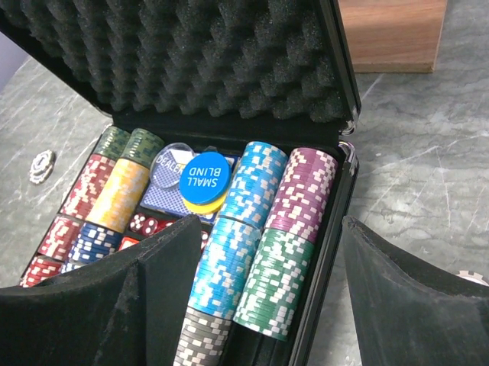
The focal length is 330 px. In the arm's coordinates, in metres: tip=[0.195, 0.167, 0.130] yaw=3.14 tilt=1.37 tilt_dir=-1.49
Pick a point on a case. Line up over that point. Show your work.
Case: pixel (223, 74)
Spot straight below the gripper: (326, 269)
Gap right in the image ≈ -0.056 m
Gap up in the image ≈ 0.143 m
Image right, in the arm's axes = (cos(yaw), sin(yaw)) = (cos(3.14), sin(3.14)) = (-1.000, 0.002)
Image up, in the arm's axes = (-sin(yaw), cos(yaw)) = (-0.002, -1.000)
Move = gap right × image right + gap up × image up = -0.056 × (-1.000, 0.002) + 0.143 × (-0.002, -1.000) = (0.056, -0.143) m
Goal = tip + move = (0.195, 0.167) + (0.056, -0.143) = (0.251, 0.024) m
Distance to move = √(0.056² + (-0.143)²) = 0.154 m
Lined up before moving (within 0.02 m)? 0.154 ≥ 0.02, so no
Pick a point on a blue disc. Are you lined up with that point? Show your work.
Blue disc: pixel (205, 177)
Spot straight below the gripper: (326, 269)
Gap right in the image ≈ -0.099 m
Gap up in the image ≈ 0.085 m
Image right, in the arm's axes = (cos(yaw), sin(yaw)) = (cos(3.14), sin(3.14)) = (-1.000, 0.002)
Image up, in the arm's axes = (-sin(yaw), cos(yaw)) = (-0.002, -1.000)
Move = gap right × image right + gap up × image up = -0.099 × (-1.000, 0.002) + 0.085 × (-0.002, -1.000) = (0.099, -0.085) m
Goal = tip + move = (0.195, 0.167) + (0.099, -0.085) = (0.294, 0.082) m
Distance to move = √(0.099² + (-0.085)²) = 0.130 m
Lined up (within 0.02 m)? 0.130 ≥ 0.02, so no
